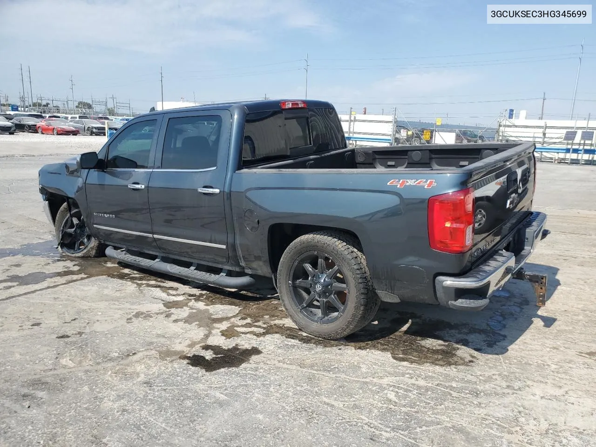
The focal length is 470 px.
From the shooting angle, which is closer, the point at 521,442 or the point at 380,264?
the point at 521,442

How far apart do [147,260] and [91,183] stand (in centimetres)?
118

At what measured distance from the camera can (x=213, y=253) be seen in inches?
172

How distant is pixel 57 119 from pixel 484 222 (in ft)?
165

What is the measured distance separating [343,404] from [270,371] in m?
0.63

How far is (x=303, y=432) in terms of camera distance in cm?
262

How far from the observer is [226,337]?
384 centimetres

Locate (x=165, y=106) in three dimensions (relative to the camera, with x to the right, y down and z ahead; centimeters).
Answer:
(-1223, -1077, 4359)

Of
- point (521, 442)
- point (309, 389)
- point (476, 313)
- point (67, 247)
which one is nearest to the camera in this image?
point (521, 442)

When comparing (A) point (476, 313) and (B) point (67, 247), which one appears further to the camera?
(B) point (67, 247)

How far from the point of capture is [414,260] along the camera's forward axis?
125 inches

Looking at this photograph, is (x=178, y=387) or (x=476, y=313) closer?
(x=178, y=387)

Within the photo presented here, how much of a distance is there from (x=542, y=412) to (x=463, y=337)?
1.05m

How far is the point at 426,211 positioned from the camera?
3.03 m

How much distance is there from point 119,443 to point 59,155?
21.6 metres

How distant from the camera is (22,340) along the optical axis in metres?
3.79

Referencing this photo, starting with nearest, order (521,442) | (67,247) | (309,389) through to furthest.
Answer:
(521,442) → (309,389) → (67,247)

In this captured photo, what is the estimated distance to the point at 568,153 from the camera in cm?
2336

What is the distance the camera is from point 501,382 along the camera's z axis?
122 inches

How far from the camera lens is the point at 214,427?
2684mm

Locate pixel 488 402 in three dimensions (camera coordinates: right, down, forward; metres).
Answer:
(1.16, 1.09, 2.88)

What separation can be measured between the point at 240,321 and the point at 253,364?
817mm

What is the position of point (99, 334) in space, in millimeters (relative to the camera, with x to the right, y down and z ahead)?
(-1644, 918, 3918)
